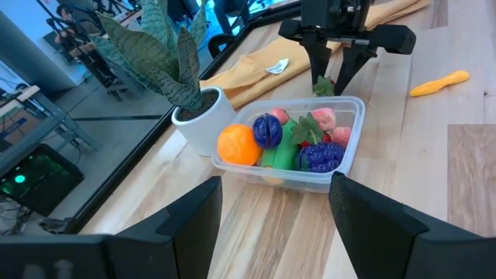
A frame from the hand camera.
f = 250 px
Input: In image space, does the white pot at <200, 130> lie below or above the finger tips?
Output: Above
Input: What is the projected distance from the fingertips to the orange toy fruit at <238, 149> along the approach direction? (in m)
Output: 0.177 m
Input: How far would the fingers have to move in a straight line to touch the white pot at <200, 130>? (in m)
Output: 0.286 m
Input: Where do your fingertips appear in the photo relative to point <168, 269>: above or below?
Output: Above
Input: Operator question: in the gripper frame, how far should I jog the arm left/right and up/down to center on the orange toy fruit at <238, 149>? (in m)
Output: Left 0.025 m, then down 0.053 m
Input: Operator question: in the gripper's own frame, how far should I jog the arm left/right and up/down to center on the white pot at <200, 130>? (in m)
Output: Left 0.087 m, then down 0.058 m
